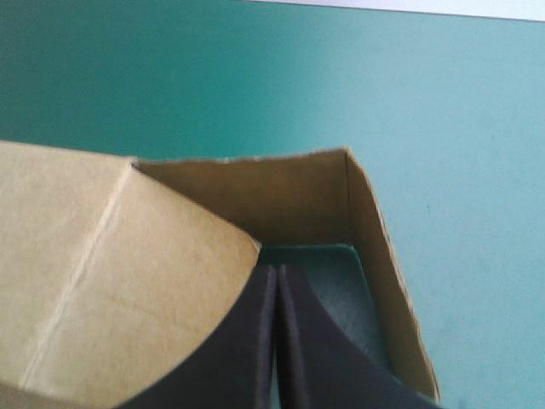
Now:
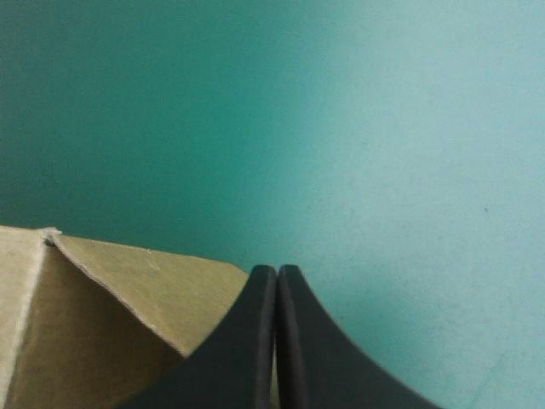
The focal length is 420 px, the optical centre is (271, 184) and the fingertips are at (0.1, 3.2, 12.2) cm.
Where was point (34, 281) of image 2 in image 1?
[121, 187]
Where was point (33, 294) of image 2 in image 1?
[119, 194]
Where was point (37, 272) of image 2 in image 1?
[124, 181]
